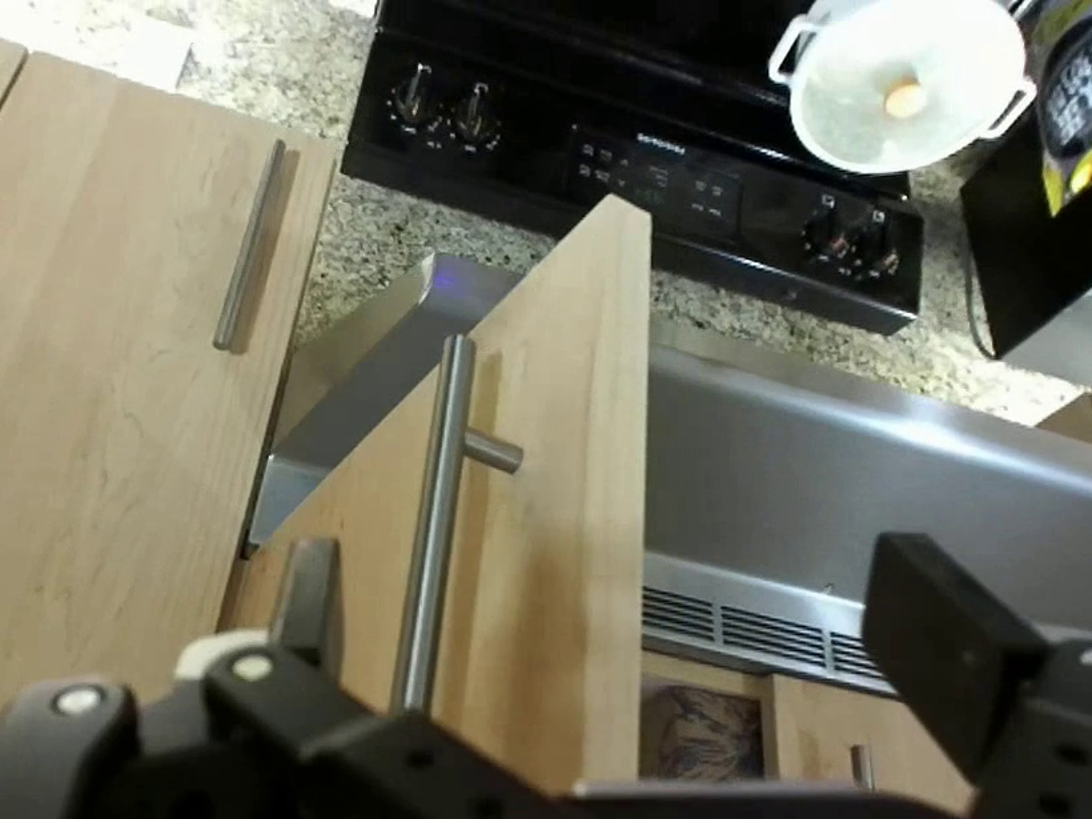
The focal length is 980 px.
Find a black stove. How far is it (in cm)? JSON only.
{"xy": [544, 104], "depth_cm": 123.3}
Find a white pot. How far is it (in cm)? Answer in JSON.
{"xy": [910, 84], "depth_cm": 117.2}
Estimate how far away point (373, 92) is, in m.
1.158
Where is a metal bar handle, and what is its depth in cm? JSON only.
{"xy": [277, 155], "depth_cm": 78.7}
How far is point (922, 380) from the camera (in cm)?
132.0
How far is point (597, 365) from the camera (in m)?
0.309
